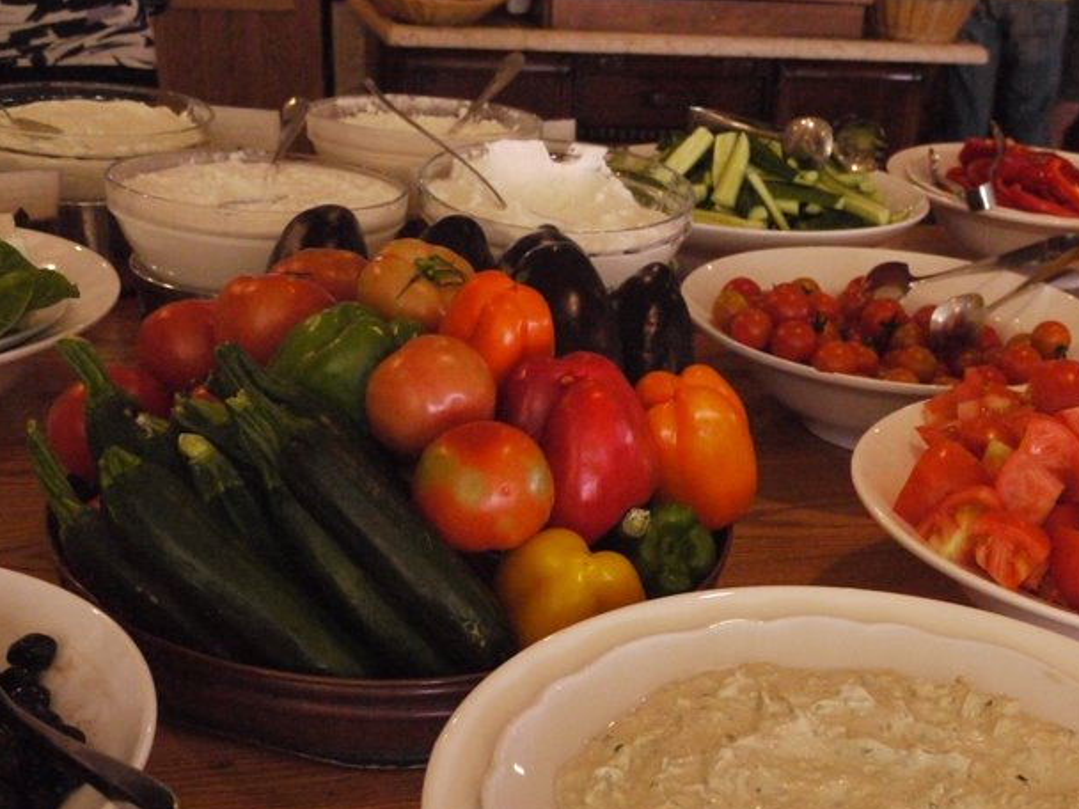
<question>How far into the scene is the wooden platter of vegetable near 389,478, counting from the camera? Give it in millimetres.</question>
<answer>905 mm</answer>
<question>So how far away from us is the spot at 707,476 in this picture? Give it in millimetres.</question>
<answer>987 mm</answer>
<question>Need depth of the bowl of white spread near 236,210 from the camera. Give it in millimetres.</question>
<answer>1230 mm</answer>
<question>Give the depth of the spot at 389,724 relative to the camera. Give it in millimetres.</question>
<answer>853 mm</answer>
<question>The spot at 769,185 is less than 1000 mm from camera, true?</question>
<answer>no</answer>
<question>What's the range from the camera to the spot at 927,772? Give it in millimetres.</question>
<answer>813 mm</answer>
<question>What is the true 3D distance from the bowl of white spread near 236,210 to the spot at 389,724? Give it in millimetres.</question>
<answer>529 mm</answer>
